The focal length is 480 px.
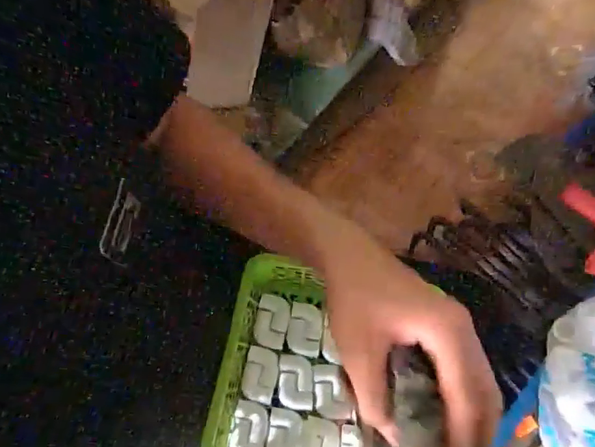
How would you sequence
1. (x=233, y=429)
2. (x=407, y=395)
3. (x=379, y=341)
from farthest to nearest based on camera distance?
(x=233, y=429) → (x=379, y=341) → (x=407, y=395)

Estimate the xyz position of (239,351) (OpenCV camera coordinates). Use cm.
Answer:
(-6.2, 13.8, 51.0)

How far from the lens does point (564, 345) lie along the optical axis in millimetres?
388

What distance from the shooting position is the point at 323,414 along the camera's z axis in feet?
1.727

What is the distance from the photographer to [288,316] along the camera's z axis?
1.805 feet

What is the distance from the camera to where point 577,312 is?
1.260ft

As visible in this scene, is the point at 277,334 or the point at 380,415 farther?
the point at 277,334

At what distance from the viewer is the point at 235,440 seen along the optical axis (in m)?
0.512

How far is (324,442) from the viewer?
0.518 m

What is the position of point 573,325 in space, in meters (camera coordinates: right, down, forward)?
(0.220, 0.082, 0.381)

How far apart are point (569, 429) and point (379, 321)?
0.684 feet

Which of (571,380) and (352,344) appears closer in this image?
(352,344)

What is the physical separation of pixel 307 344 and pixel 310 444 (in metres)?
0.105

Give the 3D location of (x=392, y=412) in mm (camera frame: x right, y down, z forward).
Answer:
(56, 112, 280)

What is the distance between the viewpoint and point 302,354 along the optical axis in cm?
54.0

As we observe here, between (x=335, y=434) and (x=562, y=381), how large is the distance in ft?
0.786

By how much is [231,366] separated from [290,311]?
0.096 metres

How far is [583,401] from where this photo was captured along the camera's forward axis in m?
0.387

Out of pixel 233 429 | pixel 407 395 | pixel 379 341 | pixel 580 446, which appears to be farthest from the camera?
pixel 233 429

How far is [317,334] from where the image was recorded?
54.3 cm

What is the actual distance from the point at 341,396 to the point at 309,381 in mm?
39

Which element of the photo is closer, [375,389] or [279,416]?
[375,389]
